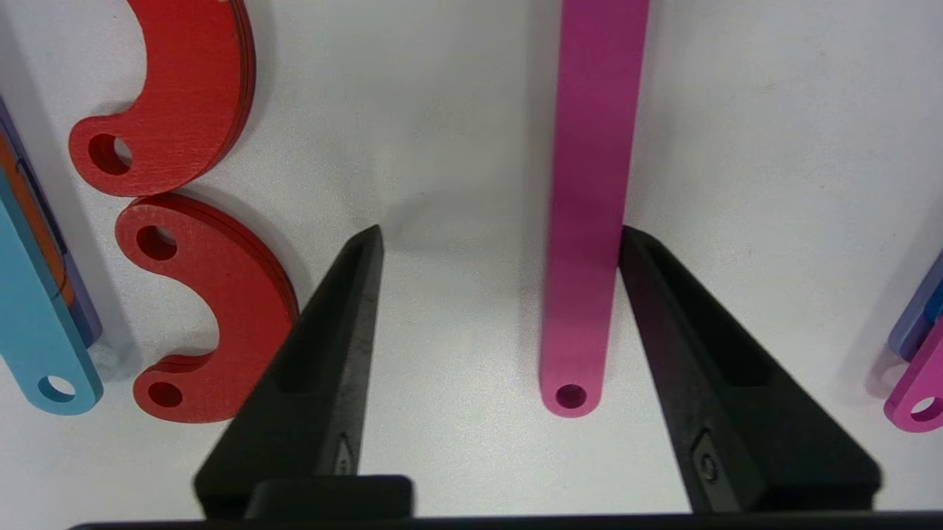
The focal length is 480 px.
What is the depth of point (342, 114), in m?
0.114
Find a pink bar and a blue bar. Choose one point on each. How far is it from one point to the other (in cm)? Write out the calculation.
Pink bar: at (594, 221), depth ≈ 11.8 cm
Blue bar: at (37, 324), depth ≈ 12.4 cm
Offset in the image plane ≈ 14.7 cm
Depth offset = 12.4 − 11.8 = 0.6 cm
Straight-line distance = √(offset in the image plane² + depth offset²) = √(14.7² + 0.6²) = 14.7 cm
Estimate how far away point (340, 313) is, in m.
0.096
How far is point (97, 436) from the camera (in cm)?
15.5
